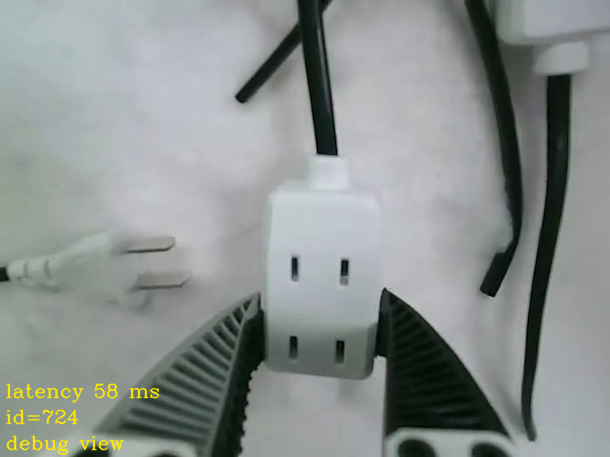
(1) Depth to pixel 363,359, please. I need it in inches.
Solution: 4.1
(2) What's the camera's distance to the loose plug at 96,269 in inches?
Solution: 4.9
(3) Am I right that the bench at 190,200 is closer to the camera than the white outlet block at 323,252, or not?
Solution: Nope.
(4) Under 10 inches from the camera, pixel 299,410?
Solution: Yep.
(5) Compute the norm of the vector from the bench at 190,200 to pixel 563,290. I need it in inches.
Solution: 4.7
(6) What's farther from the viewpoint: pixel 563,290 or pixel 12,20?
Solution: pixel 563,290
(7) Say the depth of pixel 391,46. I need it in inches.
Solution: 4.3
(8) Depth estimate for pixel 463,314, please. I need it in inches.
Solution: 5.5
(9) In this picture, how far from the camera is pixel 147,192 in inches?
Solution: 5.0
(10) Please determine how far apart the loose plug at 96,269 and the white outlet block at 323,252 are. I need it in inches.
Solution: 2.7
